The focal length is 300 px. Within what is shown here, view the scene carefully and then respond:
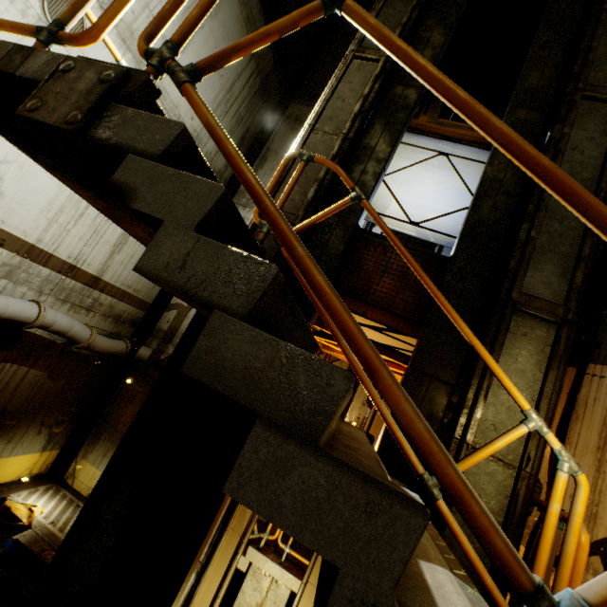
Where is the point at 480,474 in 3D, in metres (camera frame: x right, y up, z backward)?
(1.59, -1.54, -2.73)

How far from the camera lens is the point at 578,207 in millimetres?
1176

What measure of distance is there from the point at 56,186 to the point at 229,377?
28.2 feet

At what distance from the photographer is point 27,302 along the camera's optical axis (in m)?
6.36

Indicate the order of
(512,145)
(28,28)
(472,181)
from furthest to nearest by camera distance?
1. (472,181)
2. (28,28)
3. (512,145)

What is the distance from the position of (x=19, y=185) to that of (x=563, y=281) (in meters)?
9.49

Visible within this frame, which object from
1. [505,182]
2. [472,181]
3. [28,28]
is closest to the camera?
[28,28]

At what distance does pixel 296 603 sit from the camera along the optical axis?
5.70 meters

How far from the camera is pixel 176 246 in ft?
3.94

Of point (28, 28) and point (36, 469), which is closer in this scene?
point (28, 28)

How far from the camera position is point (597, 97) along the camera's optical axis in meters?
3.72

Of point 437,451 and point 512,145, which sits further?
point 512,145

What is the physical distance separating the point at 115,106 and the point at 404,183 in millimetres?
5638

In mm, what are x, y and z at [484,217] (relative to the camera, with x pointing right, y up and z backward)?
(2274, 1080, -3820)

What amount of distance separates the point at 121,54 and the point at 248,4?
5457 mm

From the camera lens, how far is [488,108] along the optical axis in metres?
12.0

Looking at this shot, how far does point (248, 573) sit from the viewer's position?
6.71 meters

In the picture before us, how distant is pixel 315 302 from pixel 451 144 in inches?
151

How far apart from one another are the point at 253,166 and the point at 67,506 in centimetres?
1320

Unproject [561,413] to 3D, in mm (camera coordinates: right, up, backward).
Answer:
(5041, -2144, -5941)

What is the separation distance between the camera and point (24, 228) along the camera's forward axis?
671 centimetres

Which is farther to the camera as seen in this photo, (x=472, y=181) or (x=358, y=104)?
(x=472, y=181)

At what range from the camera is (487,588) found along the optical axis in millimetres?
2150
